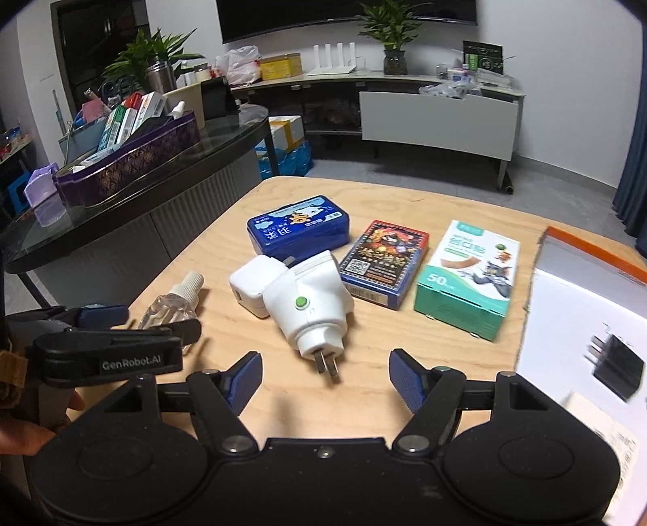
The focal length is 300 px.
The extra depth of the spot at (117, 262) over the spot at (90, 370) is 32 cm.
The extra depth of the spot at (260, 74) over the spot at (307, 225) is 100 cm.
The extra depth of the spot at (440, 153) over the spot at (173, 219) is 93 cm.
